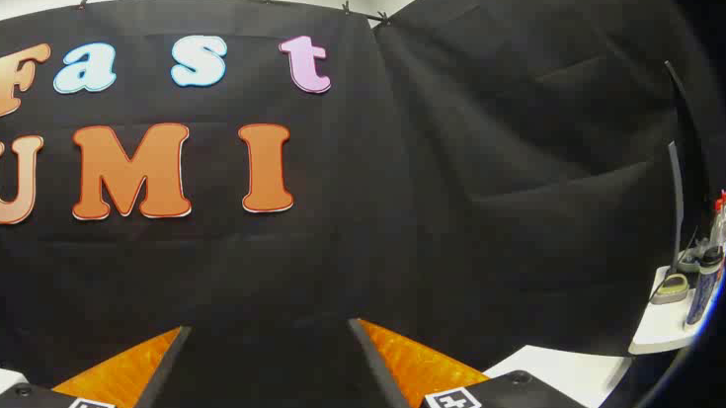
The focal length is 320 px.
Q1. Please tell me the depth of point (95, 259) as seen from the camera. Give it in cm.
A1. The depth of point (95, 259) is 74.7 centimetres.

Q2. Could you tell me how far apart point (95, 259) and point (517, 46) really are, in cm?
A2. The direct distance between point (95, 259) and point (517, 46) works out to 178.5 centimetres.

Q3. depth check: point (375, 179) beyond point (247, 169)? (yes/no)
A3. yes

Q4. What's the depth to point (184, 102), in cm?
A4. In camera coordinates, point (184, 102) has a depth of 99.0 centimetres.

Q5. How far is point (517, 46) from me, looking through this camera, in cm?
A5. Point (517, 46) sits 106.1 centimetres from the camera.

